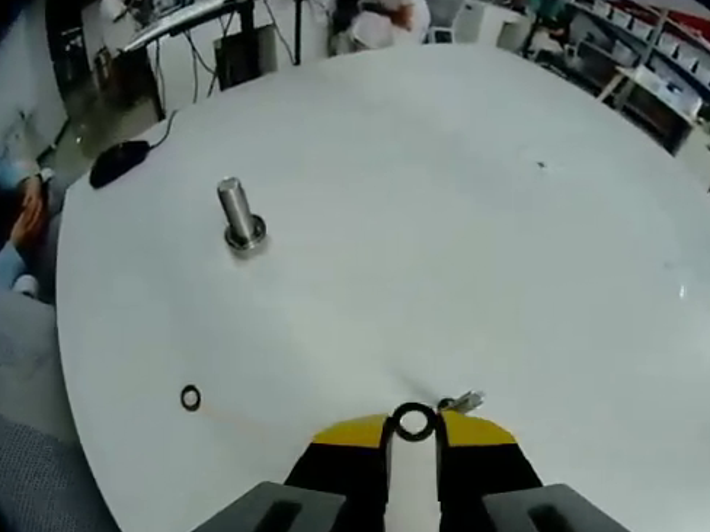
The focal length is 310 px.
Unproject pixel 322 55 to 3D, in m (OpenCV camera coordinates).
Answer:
(-0.291, -1.483, 1.813)

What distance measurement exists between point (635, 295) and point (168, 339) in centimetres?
43.5

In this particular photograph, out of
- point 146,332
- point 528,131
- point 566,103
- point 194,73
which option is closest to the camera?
point 146,332

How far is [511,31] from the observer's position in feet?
8.086

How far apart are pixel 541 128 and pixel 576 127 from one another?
0.119m

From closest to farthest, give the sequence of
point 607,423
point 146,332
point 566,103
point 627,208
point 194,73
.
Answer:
point 607,423 < point 146,332 < point 627,208 < point 566,103 < point 194,73

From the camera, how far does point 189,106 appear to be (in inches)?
17.33

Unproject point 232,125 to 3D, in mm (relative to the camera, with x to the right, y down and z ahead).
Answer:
(-180, -196, 380)

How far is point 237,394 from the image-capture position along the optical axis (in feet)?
0.604

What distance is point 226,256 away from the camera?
24.9cm

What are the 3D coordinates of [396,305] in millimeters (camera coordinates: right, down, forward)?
(30, 29, 220)

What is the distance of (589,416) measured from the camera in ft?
0.526

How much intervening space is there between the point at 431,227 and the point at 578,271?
0.150 meters

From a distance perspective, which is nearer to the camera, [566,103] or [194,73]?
[566,103]

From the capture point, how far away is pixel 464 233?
26.0cm

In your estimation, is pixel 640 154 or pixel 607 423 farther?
pixel 640 154

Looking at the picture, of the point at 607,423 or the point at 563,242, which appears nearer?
the point at 607,423

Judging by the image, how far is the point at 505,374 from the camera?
187 mm

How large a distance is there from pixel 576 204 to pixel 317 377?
336 millimetres

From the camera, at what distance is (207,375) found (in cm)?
19.1

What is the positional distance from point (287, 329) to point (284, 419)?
6.3 centimetres

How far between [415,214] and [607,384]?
0.748 ft

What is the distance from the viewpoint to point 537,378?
7.20 inches
